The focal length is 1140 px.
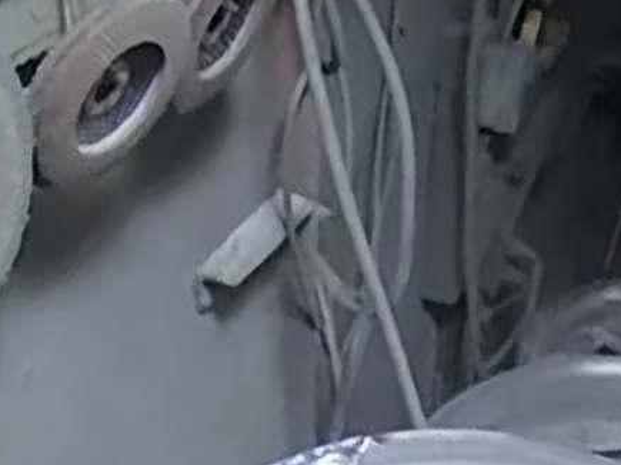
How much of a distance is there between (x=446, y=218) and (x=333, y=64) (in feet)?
2.067

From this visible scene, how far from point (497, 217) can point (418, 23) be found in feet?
1.167

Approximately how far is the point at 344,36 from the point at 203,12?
0.212m

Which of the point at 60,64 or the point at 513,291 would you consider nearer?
the point at 60,64

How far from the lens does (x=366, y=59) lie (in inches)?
28.83

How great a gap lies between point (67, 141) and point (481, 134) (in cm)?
85.7

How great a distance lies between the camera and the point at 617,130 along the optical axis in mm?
1790

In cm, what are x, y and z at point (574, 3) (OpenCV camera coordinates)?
(36.9, -32.1, 161.5)

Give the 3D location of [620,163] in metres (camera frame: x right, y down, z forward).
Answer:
(0.492, -0.110, 1.844)

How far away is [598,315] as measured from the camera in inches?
57.59

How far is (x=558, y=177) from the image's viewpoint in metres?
1.845

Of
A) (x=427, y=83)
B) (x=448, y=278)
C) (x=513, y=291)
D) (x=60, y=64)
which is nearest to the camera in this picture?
(x=60, y=64)

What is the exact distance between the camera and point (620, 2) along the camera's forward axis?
5.214ft

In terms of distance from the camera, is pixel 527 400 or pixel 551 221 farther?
pixel 551 221

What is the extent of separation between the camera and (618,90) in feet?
5.668

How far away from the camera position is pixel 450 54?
1.210 m

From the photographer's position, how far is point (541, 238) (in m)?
1.882

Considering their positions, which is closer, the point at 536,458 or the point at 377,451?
the point at 377,451

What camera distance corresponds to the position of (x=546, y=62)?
4.540 ft

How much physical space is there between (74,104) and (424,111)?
32.27 inches

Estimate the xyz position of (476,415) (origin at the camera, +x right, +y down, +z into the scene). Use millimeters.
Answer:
(152, 169, 1065)

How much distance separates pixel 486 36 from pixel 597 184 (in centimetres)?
69.0

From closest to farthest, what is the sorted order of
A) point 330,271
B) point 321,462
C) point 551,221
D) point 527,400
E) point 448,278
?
point 321,462 → point 330,271 → point 527,400 → point 448,278 → point 551,221
